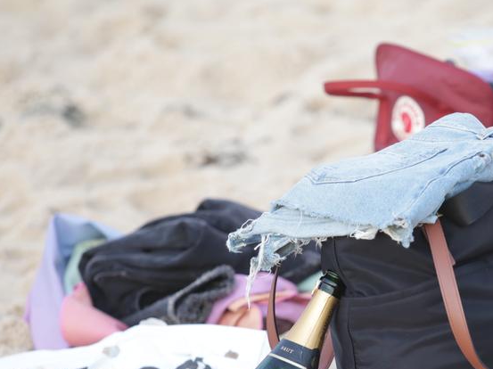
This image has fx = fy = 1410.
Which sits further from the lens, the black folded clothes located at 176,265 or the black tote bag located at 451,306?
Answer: In terms of distance to the camera, between the black tote bag located at 451,306 and the black folded clothes located at 176,265 the larger belongs to the black folded clothes.
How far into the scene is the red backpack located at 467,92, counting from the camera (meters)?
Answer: From the viewpoint of this photo, the red backpack located at 467,92 is 2.07 metres away.
